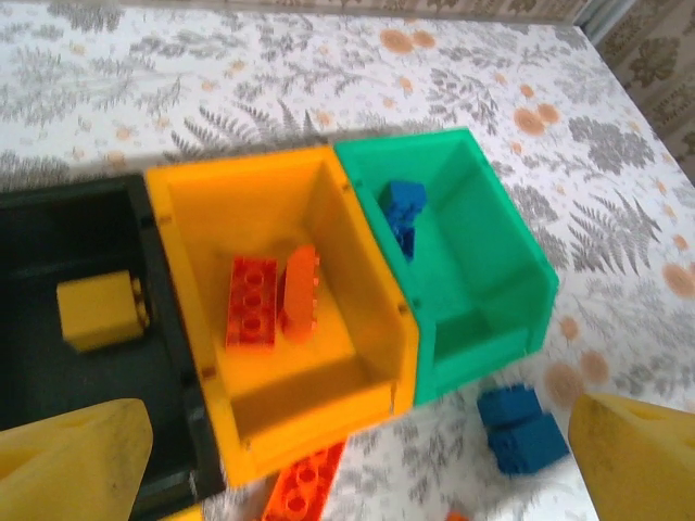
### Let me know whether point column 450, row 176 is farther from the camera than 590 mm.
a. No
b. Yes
a.

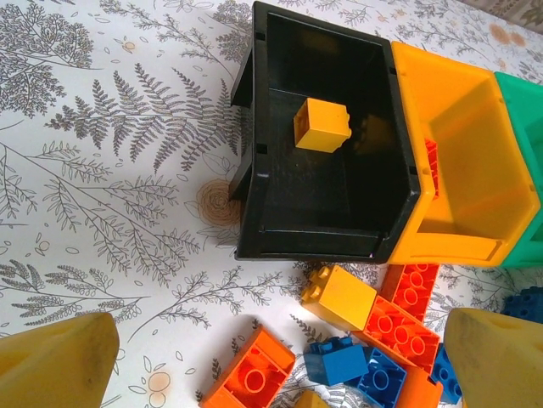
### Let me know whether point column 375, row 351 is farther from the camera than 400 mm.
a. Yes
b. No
b.

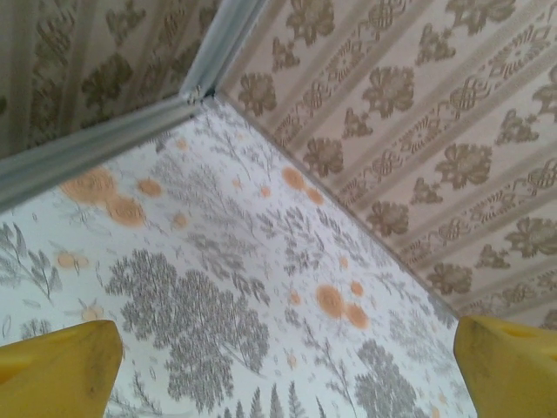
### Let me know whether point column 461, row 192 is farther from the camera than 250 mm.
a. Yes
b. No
a.

